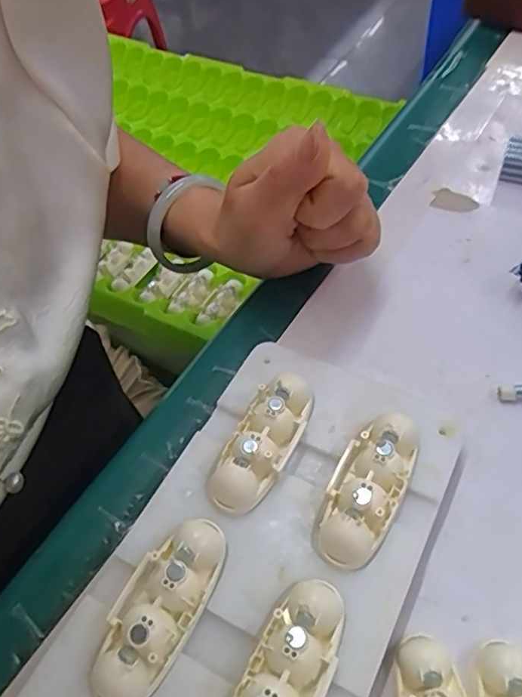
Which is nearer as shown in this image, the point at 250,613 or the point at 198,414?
the point at 250,613

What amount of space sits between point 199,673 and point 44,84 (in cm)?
26.1

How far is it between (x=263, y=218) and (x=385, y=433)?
0.106m

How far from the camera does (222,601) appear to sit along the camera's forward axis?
0.205 m

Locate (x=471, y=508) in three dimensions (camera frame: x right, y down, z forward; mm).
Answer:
(86, 65, 240)

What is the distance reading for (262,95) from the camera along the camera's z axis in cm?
73.3

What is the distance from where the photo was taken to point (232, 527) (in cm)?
22.1

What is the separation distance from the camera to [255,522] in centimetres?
22.2

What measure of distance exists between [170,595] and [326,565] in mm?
55

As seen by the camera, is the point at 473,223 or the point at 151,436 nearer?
the point at 151,436

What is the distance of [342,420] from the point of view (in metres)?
0.244

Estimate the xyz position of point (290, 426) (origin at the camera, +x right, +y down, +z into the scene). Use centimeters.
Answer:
(1.2, 3.1, 23.8)

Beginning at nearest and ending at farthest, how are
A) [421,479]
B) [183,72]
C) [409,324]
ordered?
[421,479], [409,324], [183,72]

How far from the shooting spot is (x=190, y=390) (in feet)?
0.940

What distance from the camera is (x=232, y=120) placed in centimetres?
70.1

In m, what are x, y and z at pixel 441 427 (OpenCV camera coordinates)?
(0.074, 0.033, 0.242)

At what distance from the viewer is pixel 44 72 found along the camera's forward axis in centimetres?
27.9

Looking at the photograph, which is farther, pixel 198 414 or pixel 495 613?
pixel 198 414

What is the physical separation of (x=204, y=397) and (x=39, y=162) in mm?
138

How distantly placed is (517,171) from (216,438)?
0.257 metres

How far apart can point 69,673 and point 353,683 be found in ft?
0.303

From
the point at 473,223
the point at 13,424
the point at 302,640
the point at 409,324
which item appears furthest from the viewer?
the point at 473,223

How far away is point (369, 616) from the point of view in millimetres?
198
